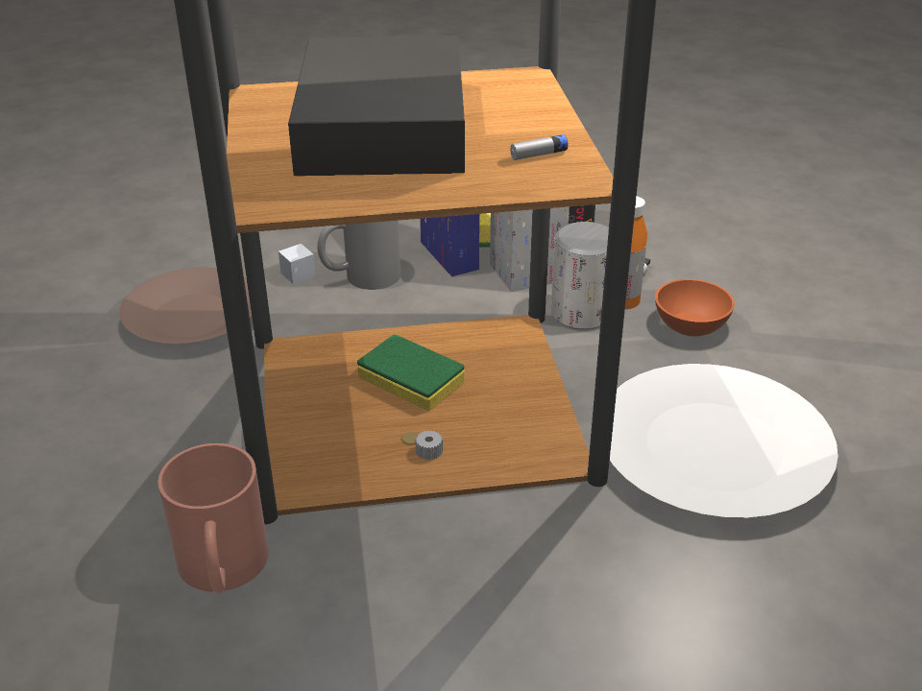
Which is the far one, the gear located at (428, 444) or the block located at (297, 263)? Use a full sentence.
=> Looking at the gear located at (428, 444) and the block located at (297, 263), the one further back is the block.
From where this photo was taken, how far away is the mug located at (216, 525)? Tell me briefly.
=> The depth of the mug located at (216, 525) is 919 mm.
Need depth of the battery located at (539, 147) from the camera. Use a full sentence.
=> Relative to the camera, the battery located at (539, 147) sits at a depth of 944 mm.
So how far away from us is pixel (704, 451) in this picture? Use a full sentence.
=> In this image, the depth of pixel (704, 451) is roughly 1109 mm.
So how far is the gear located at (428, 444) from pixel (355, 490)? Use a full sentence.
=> The 3D distance between the gear located at (428, 444) and pixel (355, 490) comes to 88 mm.
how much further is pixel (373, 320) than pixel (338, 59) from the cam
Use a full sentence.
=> The distance from the camera to pixel (373, 320) exceeds that to pixel (338, 59) by 303 mm.
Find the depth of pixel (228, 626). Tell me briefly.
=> Pixel (228, 626) lies at roughly 934 mm from the camera.
